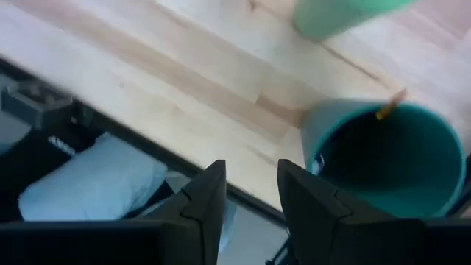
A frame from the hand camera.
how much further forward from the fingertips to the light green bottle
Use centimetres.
7.7 centimetres
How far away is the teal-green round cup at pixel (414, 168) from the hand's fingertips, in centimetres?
13.2 centimetres
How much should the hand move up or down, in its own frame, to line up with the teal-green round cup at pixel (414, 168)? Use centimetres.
Down: 2.9 centimetres
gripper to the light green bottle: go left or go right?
Right
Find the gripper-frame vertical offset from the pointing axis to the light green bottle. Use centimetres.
Up: 7.0 centimetres
